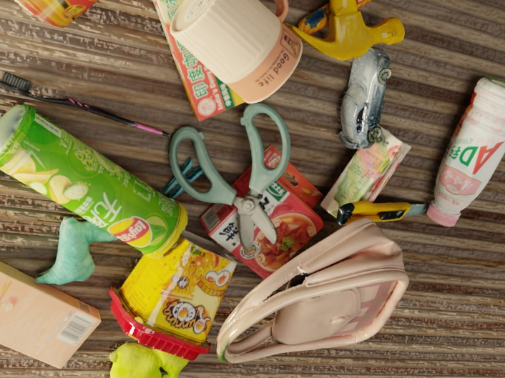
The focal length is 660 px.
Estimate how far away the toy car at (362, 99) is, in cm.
76.3
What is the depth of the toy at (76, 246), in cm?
74.7
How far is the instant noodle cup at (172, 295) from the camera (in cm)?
76.8
